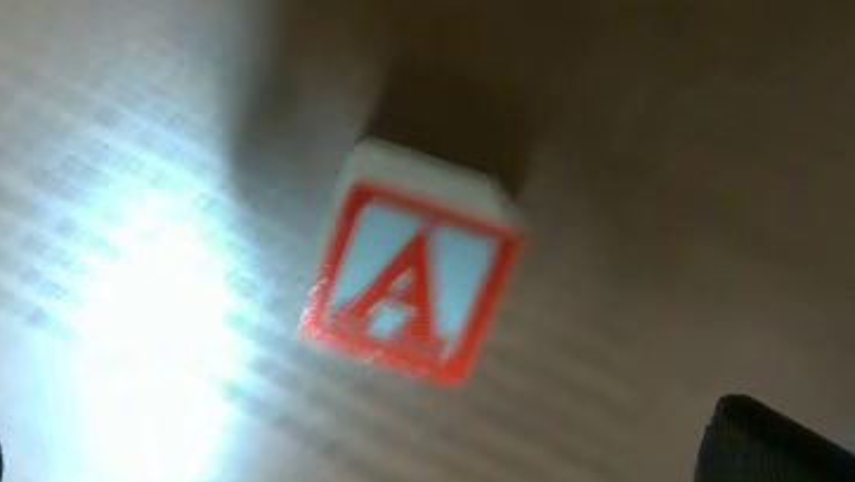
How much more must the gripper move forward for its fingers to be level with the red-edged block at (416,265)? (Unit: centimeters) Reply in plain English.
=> 3.4 cm or so.
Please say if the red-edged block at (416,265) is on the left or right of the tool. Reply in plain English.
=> Right, as far as I can tell.
